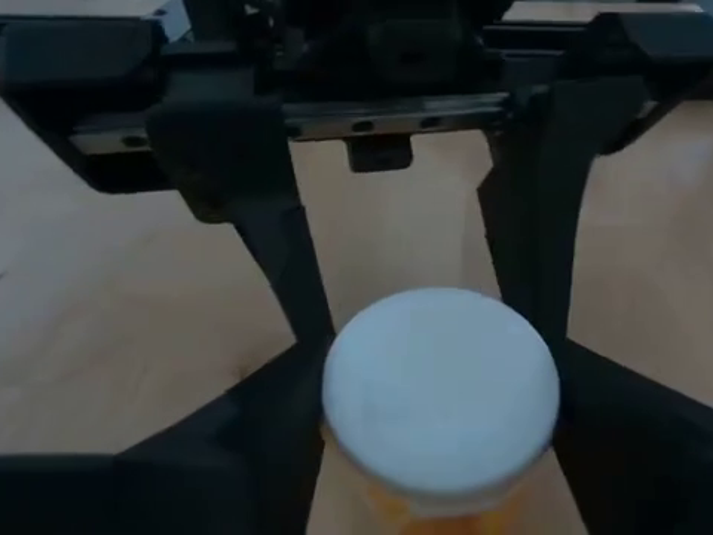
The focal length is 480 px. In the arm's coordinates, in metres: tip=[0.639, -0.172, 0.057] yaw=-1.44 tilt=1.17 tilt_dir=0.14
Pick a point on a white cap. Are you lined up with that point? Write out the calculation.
White cap: at (342, 378)
Going straight down, the gripper lands at: (434, 355)
Offset right in the picture ≈ -0.018 m
Offset up in the picture ≈ -0.015 m
Picture right, in the arm's axes = (cos(yaw), sin(yaw)) = (cos(-1.44), sin(-1.44)) = (0.130, -0.991)
Picture up, in the arm's axes = (-sin(yaw), cos(yaw)) = (0.991, 0.130)
Move = offset right × picture right + offset up × picture up = -0.018 × (0.130, -0.991) + (-0.015) × (0.991, 0.130) = (-0.017, 0.016) m
Target = tip + move = (0.639, -0.172) + (-0.017, 0.016) = (0.622, -0.156) m
Length of the move = √((-0.017)² + 0.016²) = 0.023 m
Lined up (within 0.02 m)? 0.023 ≥ 0.02, so no
